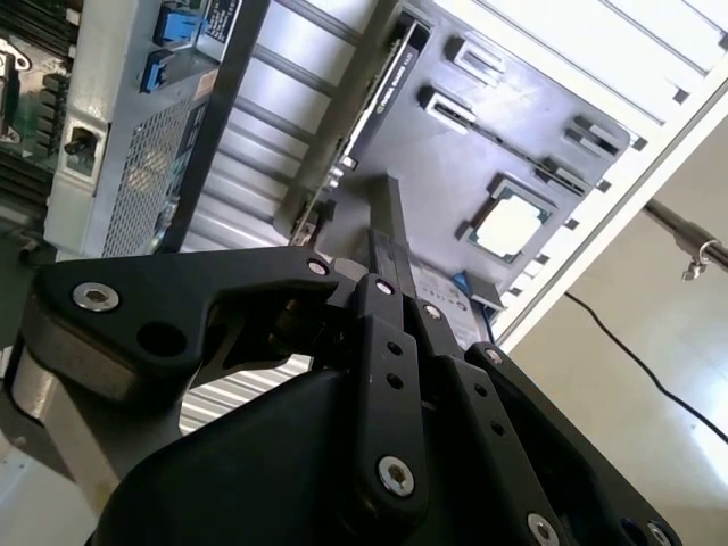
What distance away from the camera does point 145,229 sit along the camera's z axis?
302 mm

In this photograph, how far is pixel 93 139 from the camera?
0.594 feet

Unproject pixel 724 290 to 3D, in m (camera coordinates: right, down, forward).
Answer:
(1.190, 0.061, 1.466)

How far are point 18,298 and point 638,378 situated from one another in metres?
1.905

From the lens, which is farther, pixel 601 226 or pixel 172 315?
pixel 601 226

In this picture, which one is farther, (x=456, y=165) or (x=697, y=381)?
(x=697, y=381)

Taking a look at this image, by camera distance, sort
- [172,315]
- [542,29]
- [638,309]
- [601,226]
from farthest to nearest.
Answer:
[638,309]
[601,226]
[542,29]
[172,315]

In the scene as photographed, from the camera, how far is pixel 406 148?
0.348m

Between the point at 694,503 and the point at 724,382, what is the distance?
82.1 cm

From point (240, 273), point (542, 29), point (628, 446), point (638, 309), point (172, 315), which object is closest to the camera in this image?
point (172, 315)

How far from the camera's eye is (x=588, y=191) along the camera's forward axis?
34.3 centimetres

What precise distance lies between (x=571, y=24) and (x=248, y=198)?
273 mm

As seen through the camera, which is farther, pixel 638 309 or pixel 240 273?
pixel 638 309

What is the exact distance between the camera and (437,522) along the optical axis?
0.066 meters

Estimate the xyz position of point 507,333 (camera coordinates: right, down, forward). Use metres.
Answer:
(0.146, 0.062, 0.451)

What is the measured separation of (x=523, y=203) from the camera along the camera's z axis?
35.5 cm

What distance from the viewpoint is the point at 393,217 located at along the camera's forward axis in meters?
0.289

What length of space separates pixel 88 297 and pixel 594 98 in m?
0.366

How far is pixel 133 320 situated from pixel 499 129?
12.83 inches

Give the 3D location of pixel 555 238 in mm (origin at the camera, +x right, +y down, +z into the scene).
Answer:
(170, -30, 395)

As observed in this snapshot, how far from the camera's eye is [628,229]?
52.60 inches

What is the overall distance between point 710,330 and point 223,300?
193.2 centimetres

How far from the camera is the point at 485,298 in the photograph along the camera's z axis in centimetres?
37.6
